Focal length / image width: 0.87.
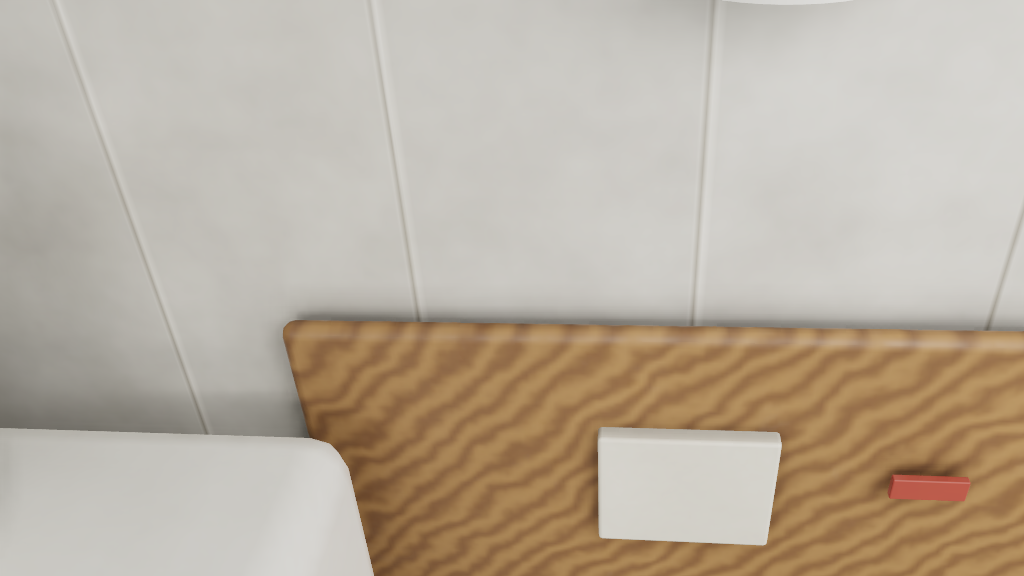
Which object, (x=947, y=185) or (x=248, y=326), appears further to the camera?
(x=248, y=326)

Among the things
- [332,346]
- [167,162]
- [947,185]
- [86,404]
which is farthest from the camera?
[86,404]

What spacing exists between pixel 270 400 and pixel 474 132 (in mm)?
455

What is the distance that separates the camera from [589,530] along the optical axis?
1110mm

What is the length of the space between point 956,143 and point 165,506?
2.690 ft

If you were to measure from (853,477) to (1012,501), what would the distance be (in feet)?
0.588

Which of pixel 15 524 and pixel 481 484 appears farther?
pixel 481 484

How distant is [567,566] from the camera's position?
1.155 meters

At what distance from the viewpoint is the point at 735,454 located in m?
0.981

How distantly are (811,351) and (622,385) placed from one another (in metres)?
0.199

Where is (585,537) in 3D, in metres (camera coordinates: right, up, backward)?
(0.092, -0.313, -1.119)

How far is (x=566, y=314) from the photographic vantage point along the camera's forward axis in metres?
0.970

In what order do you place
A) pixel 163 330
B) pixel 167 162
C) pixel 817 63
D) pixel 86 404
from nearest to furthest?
pixel 817 63
pixel 167 162
pixel 163 330
pixel 86 404

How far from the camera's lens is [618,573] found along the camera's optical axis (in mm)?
1152

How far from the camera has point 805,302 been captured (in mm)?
928

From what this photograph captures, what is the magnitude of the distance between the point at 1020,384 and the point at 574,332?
0.457 meters

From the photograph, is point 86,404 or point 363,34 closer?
point 363,34

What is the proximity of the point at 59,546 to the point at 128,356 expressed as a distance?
29.1 centimetres

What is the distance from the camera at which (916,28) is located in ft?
2.480

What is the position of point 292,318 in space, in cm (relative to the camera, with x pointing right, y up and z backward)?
(-25.0, -3.5, -101.5)

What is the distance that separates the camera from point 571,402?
0.990m

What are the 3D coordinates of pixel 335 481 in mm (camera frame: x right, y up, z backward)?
(-182, -200, -920)

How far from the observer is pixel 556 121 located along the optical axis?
0.840 m
